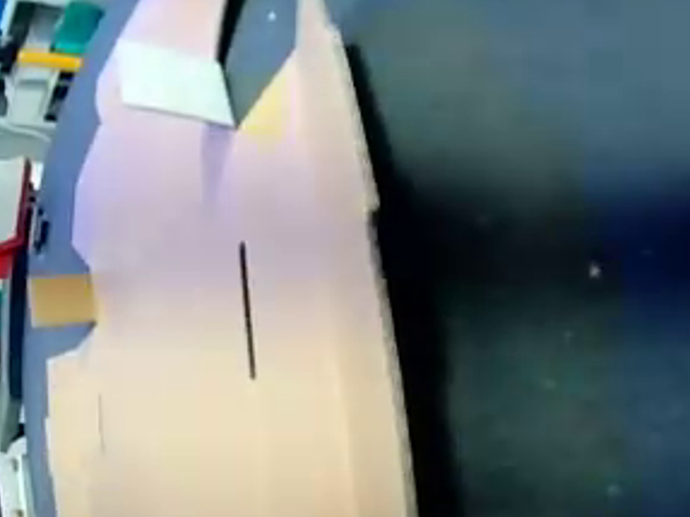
<question>Tell me the depth offset from the spot at <229, 424> to the spot at <133, 333>. [inches] Roughly is fine.</question>
<answer>The spot at <133, 333> sits deeper in the scene than the spot at <229, 424>, by 3 inches.</answer>
<question>From where this photo was taken, how far away is the spot at <532, 443> in inches? Roughly is fine.</question>
<answer>Judging by eye, the spot at <532, 443> is 3 inches from the camera.</answer>
<question>Which one's further back, the spot at <70, 162> or the spot at <361, 222>?</question>
<answer>As for the spot at <70, 162> and the spot at <361, 222>, the farther away is the spot at <70, 162>.</answer>
<question>Tell me the distance from the viewpoint to the spot at <10, 323>. [inches] Roughly is fine.</question>
<answer>The spot at <10, 323> is at a depth of 46 inches.</answer>
<question>The spot at <133, 333> to the spot at <287, 289>, how far in inches? Roughly is fine.</question>
<answer>Going straight from the spot at <133, 333> to the spot at <287, 289> covers 5 inches.</answer>
<question>Checking: how far is the spot at <287, 289> from my camera right now in inches? Roughly is fine.</question>
<answer>The z-distance from the camera to the spot at <287, 289> is 5 inches.</answer>
